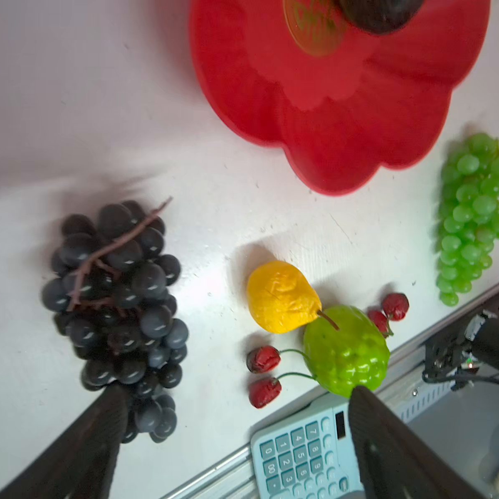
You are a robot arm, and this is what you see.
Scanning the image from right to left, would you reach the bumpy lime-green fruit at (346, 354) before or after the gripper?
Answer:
Before.
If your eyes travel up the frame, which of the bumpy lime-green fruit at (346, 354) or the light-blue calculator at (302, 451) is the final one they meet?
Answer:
The bumpy lime-green fruit.
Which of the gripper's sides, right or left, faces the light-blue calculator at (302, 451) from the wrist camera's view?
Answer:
Right.
